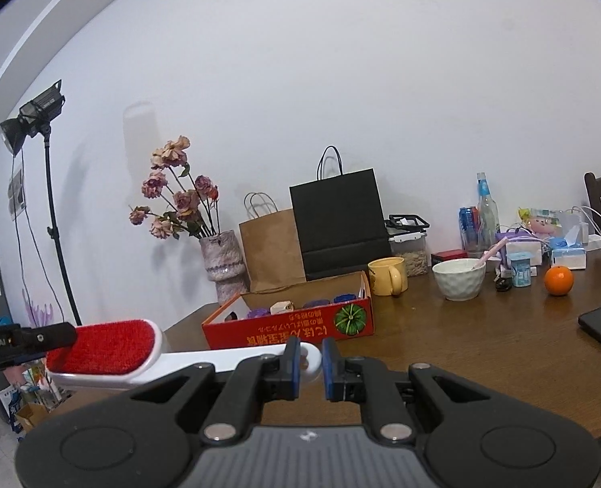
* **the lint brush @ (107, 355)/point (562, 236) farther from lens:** Point (562, 236)
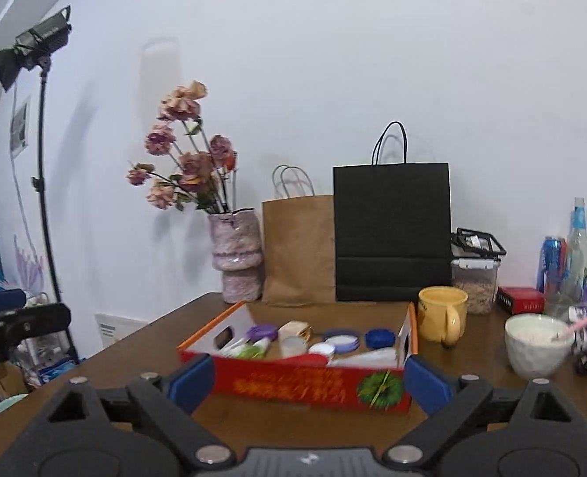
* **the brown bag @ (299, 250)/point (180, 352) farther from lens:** The brown bag @ (299, 250)
